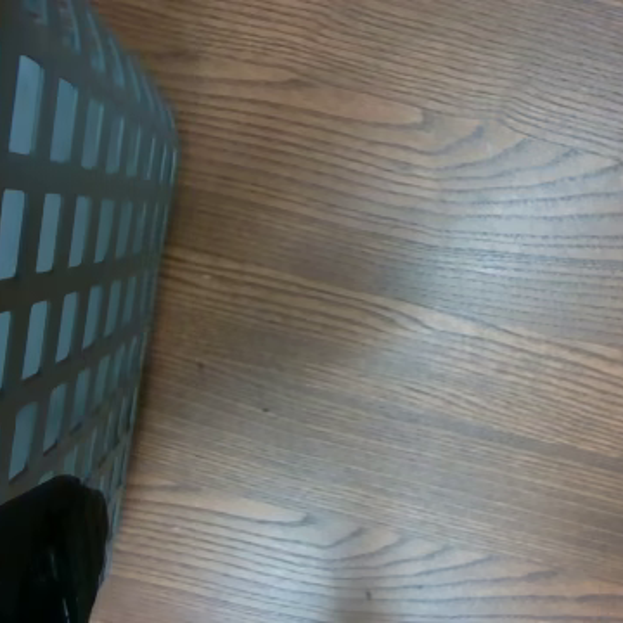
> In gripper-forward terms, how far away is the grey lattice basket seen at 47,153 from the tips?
103mm
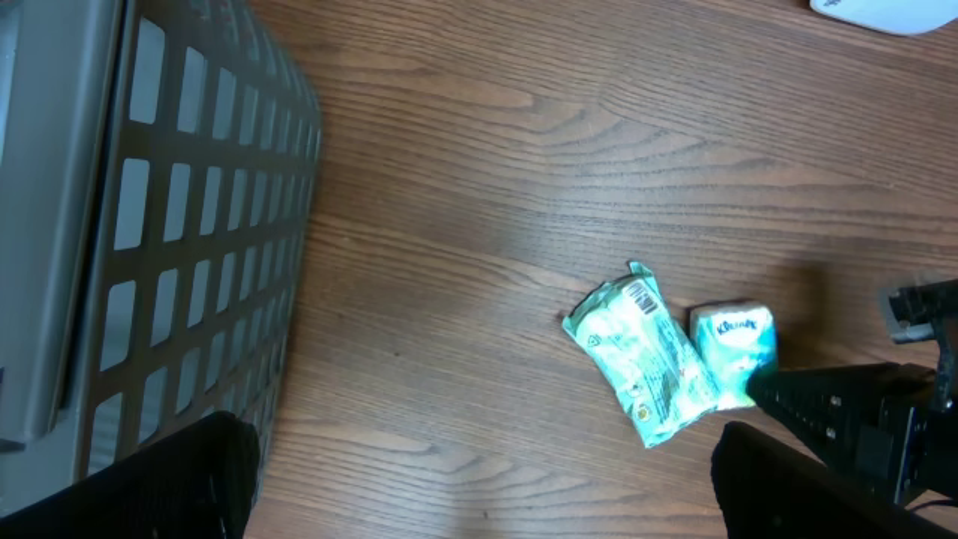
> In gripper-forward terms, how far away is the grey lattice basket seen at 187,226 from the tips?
86mm
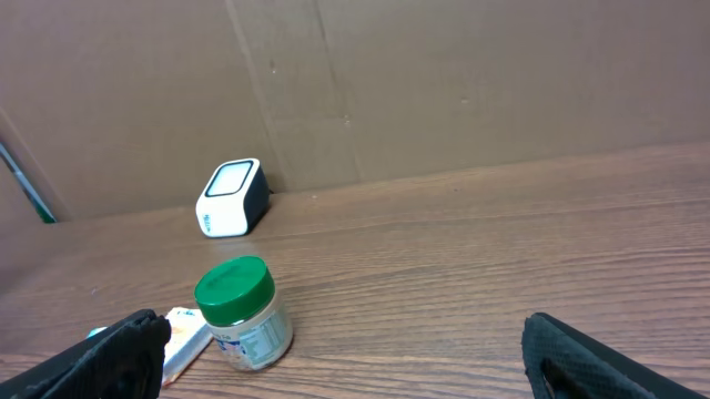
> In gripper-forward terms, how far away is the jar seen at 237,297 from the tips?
159mm
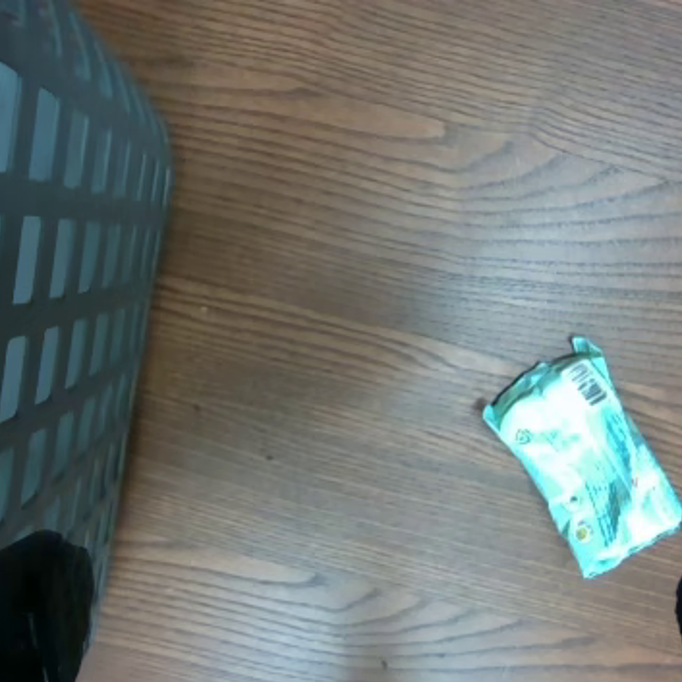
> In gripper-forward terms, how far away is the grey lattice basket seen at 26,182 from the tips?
104mm
